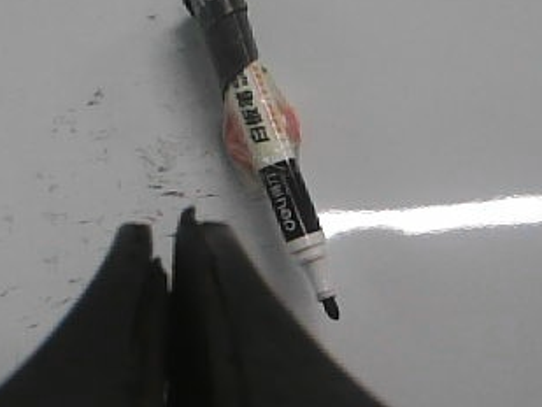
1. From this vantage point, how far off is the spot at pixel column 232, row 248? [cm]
About 11.1 centimetres.
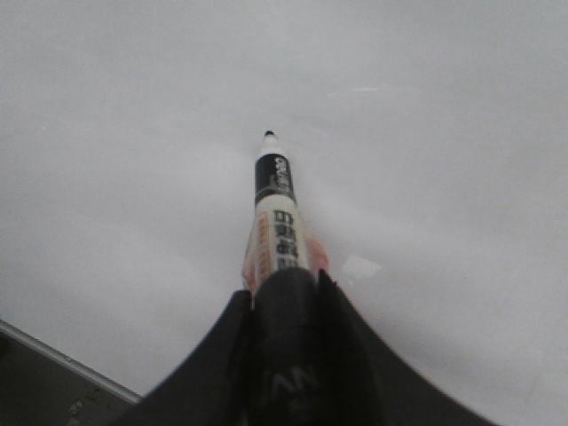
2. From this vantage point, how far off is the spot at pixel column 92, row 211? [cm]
About 32.2 centimetres.
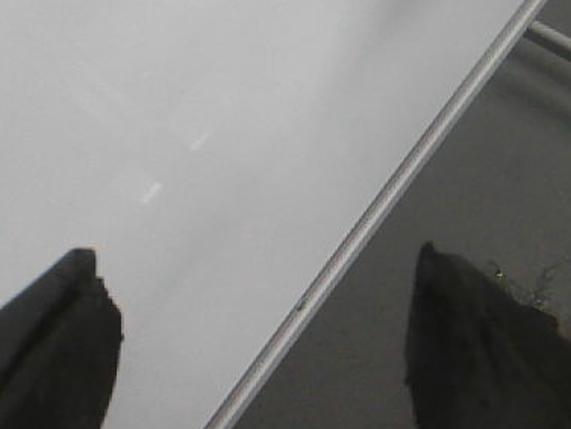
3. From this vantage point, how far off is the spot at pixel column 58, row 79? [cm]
About 31.3 centimetres.
